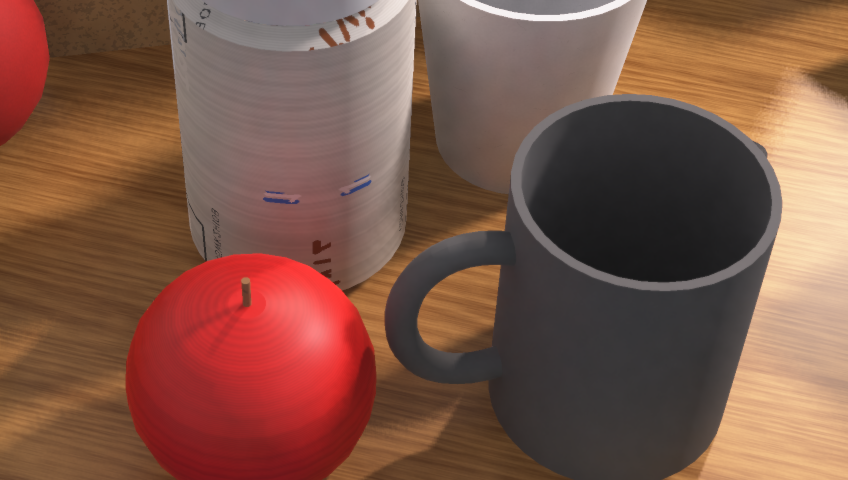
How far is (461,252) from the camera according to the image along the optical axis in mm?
466

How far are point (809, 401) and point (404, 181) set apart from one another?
0.152 m

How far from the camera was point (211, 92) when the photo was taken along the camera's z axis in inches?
19.36

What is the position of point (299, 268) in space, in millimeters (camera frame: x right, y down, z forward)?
(-37, 8, 486)

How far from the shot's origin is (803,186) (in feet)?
1.982

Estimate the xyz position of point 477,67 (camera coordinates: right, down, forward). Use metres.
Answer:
(0.018, -0.057, 0.544)

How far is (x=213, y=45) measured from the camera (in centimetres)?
47.6

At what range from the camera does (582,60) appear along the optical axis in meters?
0.539

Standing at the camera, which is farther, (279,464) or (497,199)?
(497,199)

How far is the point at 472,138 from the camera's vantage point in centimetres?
57.7

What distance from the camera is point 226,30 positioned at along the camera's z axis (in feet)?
1.547

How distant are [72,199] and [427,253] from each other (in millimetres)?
173

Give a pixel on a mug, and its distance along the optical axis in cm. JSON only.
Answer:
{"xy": [590, 331], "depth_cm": 46.1}

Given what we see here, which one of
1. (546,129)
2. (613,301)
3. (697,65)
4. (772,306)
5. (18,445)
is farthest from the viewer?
(697,65)

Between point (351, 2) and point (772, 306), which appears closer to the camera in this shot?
point (351, 2)

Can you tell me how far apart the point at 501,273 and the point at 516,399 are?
0.042 metres

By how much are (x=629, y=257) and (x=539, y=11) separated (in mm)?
114

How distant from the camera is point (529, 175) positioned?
0.489m
